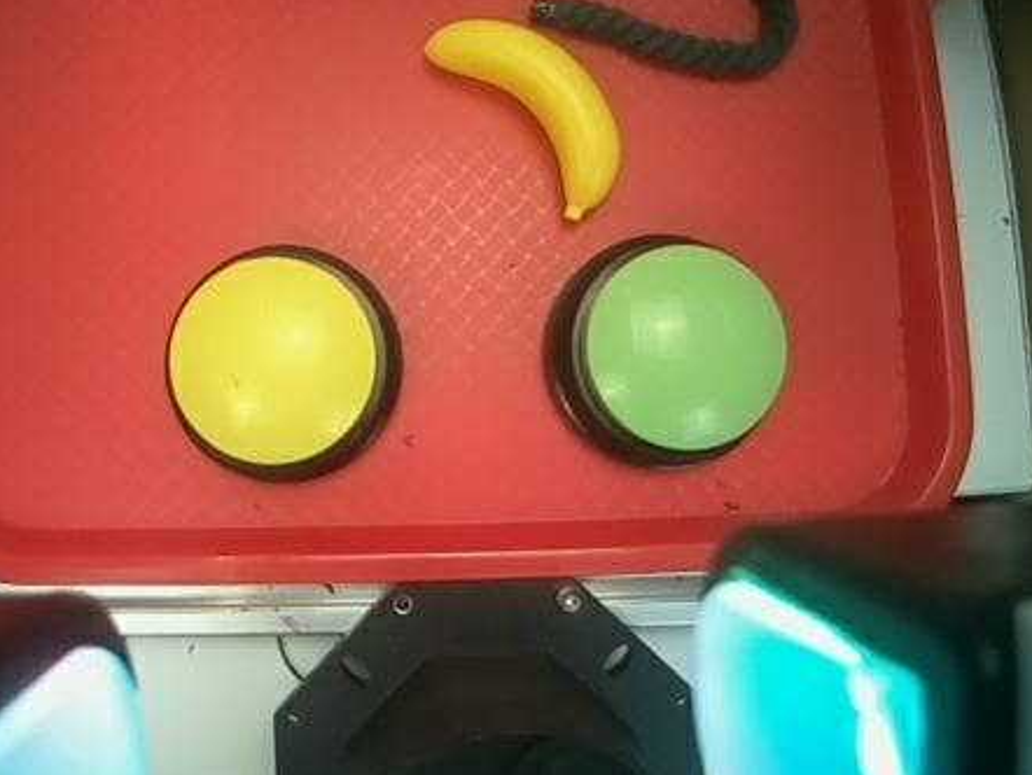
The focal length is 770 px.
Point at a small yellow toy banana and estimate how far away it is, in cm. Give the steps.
Location: (496, 52)
Edges: (469, 19), (611, 186)
Apparent size = sqrt((611 - 469)^2 + (186 - 19)^2) = 219 px
Actual size ≈ 8.2 cm
Distance = focal length * actual size / apparent size = 770 * 8.2 / 219 = 28.8 cm
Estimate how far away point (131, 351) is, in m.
0.293
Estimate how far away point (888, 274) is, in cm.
29.9
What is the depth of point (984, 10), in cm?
31.7
